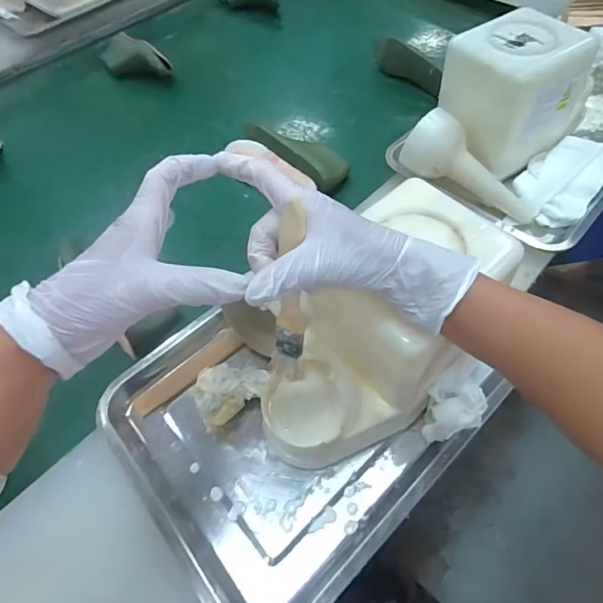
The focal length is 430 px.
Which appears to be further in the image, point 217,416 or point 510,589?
point 510,589

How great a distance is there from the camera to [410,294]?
0.902 ft

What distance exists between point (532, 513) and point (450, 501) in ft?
0.699

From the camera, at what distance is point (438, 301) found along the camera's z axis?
26.4cm

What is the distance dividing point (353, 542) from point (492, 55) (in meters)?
0.544

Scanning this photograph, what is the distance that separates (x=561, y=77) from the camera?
1.575 ft

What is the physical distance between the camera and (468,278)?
0.846 ft

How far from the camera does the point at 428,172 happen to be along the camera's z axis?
1.807 feet

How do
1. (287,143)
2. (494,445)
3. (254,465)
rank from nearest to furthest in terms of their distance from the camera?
(254,465)
(287,143)
(494,445)

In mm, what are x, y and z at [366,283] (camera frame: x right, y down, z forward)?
(43, -12, 271)

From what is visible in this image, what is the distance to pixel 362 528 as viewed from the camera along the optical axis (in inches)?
14.88

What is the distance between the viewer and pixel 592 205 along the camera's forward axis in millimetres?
511

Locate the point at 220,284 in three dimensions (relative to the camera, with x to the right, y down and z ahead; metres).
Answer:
(-0.045, -0.010, 0.248)

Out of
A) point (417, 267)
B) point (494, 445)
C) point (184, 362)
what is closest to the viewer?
point (417, 267)

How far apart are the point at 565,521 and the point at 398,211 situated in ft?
2.827

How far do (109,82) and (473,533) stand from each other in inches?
51.09

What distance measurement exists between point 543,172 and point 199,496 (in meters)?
0.564

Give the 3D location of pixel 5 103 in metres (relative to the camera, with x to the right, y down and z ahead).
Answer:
(-0.593, -0.406, 0.900)

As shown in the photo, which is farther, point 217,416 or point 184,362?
point 184,362

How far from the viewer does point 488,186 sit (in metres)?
0.543

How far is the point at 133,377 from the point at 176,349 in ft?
0.167

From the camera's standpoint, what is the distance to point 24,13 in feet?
3.213

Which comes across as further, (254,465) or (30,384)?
(254,465)
